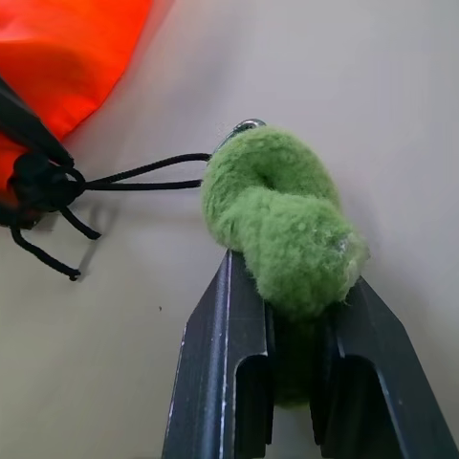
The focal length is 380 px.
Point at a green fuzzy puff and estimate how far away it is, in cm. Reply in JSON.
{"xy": [272, 209], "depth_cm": 7.3}
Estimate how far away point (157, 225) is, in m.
0.122
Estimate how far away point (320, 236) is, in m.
0.065
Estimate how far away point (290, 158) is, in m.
0.090
